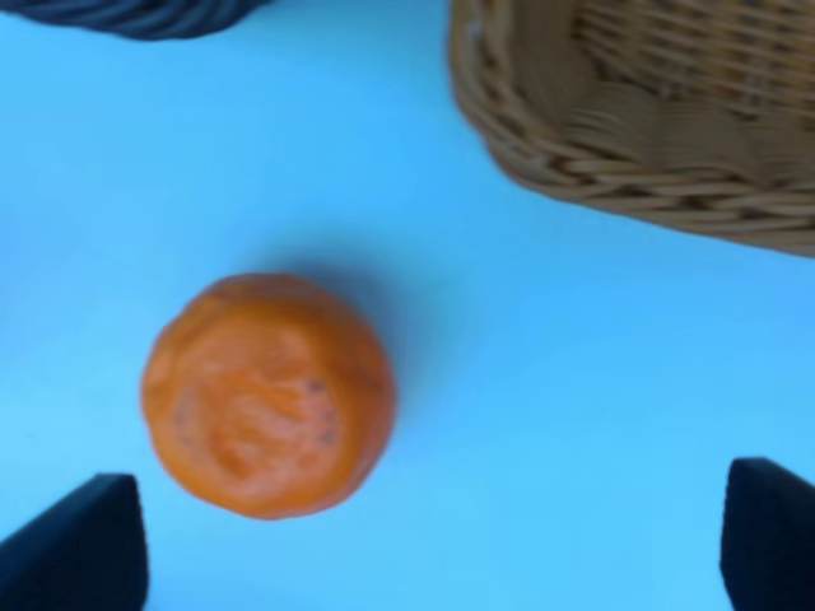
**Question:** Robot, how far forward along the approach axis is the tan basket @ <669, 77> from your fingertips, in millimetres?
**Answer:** 143 mm.

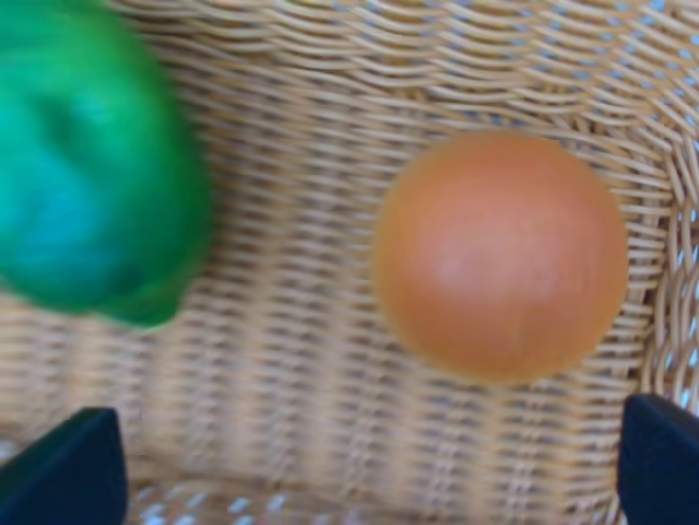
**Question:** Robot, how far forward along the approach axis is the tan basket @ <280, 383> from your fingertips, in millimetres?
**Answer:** 77 mm.

